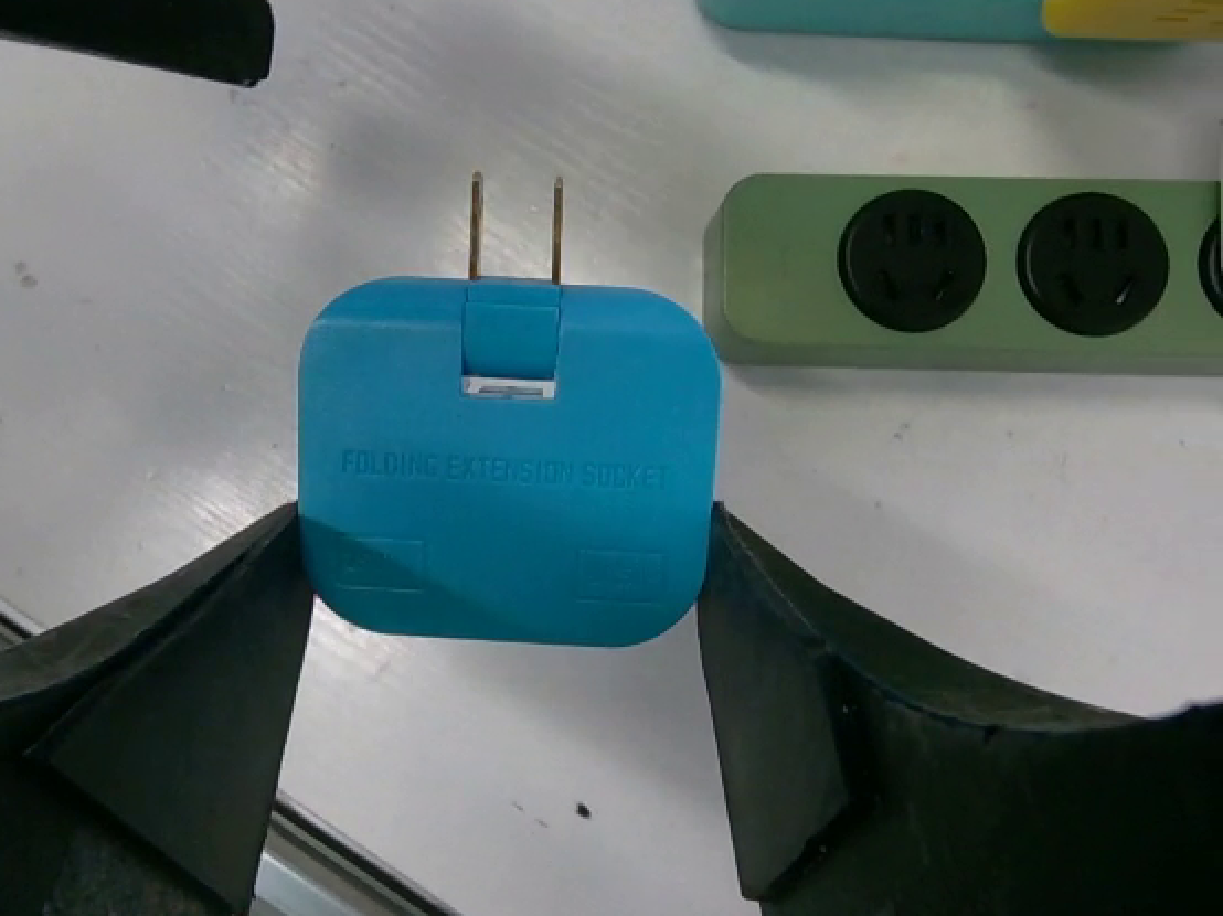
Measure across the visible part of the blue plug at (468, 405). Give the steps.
Real size: about 6.4 cm
Edge pixels: (299, 397), (718, 419)
Size in pixels = sqrt((718 - 299)^2 + (419 - 397)^2) = 420 px
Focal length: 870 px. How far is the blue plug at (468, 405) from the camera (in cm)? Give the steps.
Depth = focal length * real size / size in pixels = 870 * 6.4 / 420 = 13.3 cm
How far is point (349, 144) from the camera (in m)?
0.262
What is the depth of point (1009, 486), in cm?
24.2
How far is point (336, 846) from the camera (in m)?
0.244
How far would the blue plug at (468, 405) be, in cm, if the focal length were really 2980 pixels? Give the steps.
Depth = focal length * real size / size in pixels = 2980 * 6.4 / 420 = 45.4 cm
